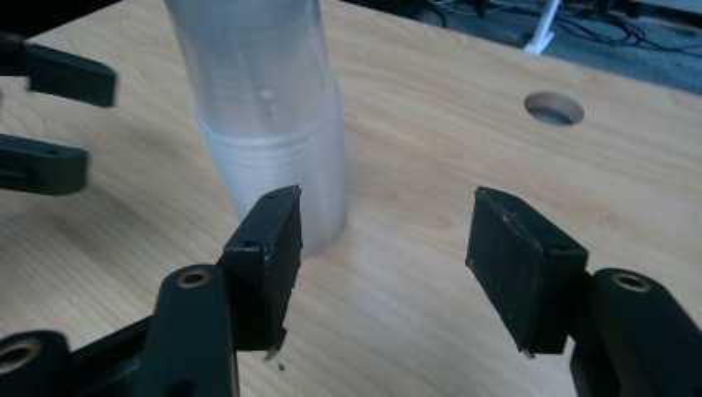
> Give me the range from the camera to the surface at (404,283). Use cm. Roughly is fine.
~21 centimeters
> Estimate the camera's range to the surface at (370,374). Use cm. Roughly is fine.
~18 centimeters
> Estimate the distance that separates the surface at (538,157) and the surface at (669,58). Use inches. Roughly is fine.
~68 inches
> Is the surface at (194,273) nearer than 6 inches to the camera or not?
yes
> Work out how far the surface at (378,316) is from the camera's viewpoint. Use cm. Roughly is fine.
~20 centimeters
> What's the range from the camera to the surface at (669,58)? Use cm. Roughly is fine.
~145 centimeters
